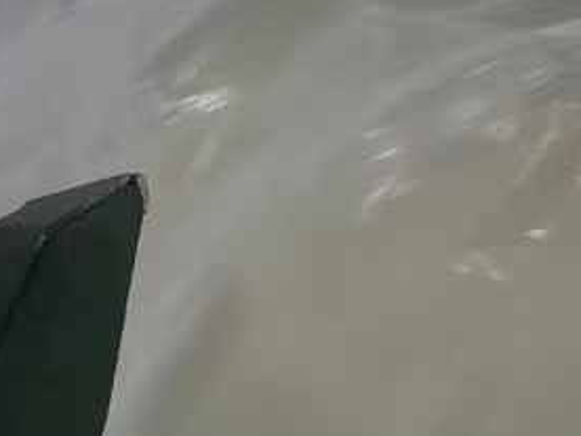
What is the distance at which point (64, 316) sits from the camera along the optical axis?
0.08 m

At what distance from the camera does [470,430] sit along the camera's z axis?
0.15 meters

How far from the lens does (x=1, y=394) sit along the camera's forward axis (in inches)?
2.67

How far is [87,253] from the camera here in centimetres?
8.4

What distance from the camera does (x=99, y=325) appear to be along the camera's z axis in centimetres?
9.0
